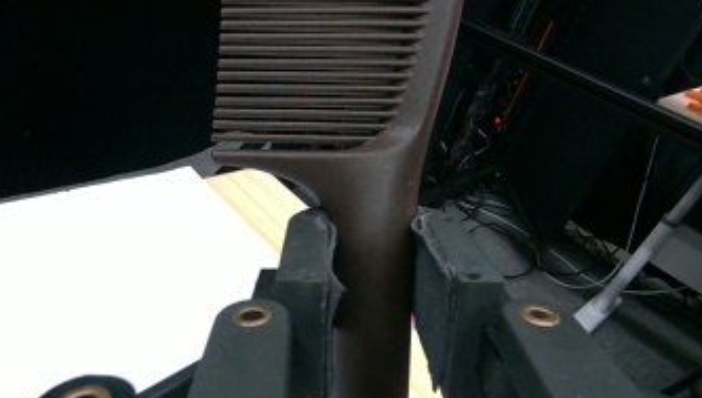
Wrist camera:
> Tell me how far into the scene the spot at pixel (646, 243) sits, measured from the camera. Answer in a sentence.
Measured from the camera, the spot at pixel (646, 243) is 51.1 inches away.
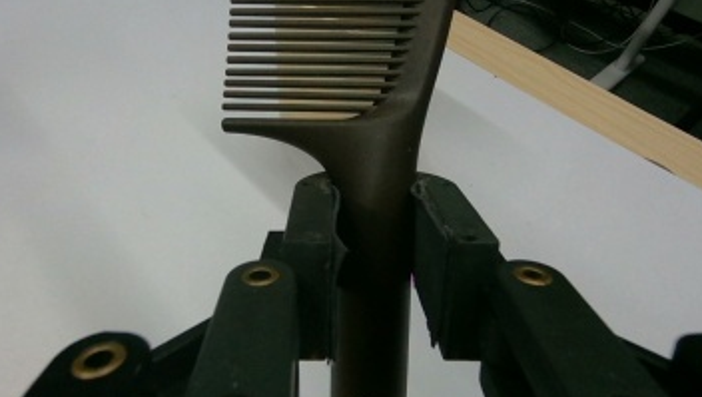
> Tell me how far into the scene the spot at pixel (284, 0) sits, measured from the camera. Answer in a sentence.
Measured from the camera, the spot at pixel (284, 0) is 3.2 inches away.
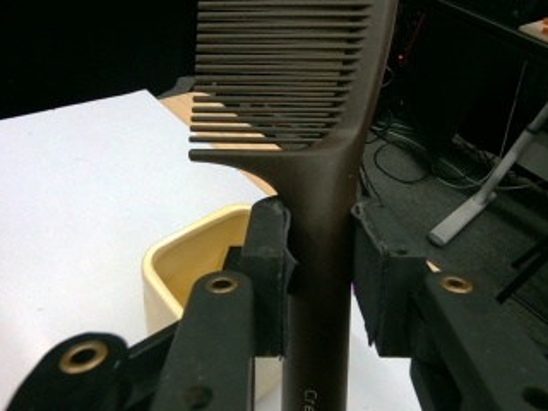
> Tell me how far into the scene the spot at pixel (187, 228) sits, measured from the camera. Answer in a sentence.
Measured from the camera, the spot at pixel (187, 228) is 8.3 inches away.
